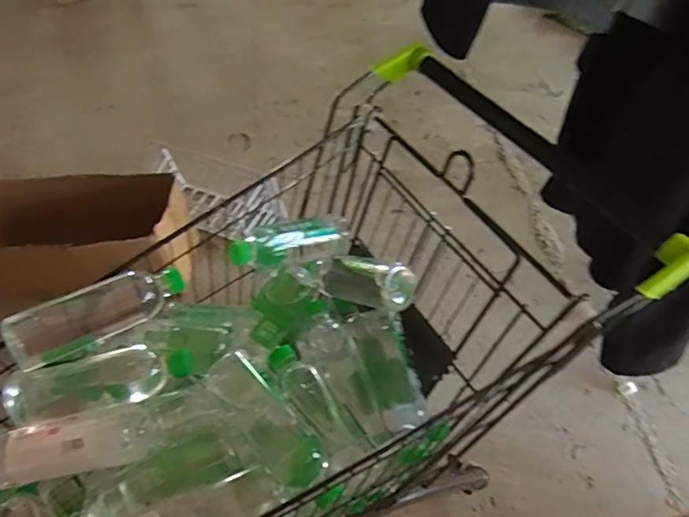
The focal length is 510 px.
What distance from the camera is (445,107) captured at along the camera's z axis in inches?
82.86

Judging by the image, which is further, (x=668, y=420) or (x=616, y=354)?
(x=668, y=420)

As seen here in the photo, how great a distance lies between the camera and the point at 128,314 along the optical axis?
61.8 centimetres

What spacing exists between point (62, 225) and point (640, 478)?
5.636 ft

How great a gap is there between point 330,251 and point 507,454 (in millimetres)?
788

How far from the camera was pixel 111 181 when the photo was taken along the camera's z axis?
1.462m

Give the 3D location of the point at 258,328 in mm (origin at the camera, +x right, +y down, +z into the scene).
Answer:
(-132, 108, 784)

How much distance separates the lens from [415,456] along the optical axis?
0.606m

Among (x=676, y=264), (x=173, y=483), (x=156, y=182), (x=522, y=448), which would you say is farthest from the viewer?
(x=156, y=182)

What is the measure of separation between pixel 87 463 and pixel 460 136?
6.106ft

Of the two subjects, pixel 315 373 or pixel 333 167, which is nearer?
pixel 315 373

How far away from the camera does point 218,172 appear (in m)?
1.760

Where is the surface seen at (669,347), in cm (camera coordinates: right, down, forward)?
(67.9, 18.5, 105.8)

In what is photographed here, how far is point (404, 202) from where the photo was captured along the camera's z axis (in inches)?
26.69

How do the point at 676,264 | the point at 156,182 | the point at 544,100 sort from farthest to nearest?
1. the point at 544,100
2. the point at 156,182
3. the point at 676,264

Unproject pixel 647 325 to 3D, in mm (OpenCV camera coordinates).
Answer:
(617, 137, 1031)

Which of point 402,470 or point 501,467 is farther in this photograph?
point 501,467

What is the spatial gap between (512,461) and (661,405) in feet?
1.511

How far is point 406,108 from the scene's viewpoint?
217.5cm

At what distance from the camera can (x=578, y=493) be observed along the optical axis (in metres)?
1.195

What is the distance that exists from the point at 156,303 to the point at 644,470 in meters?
1.233

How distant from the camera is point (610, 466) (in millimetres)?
1237

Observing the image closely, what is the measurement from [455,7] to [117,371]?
65.4 centimetres
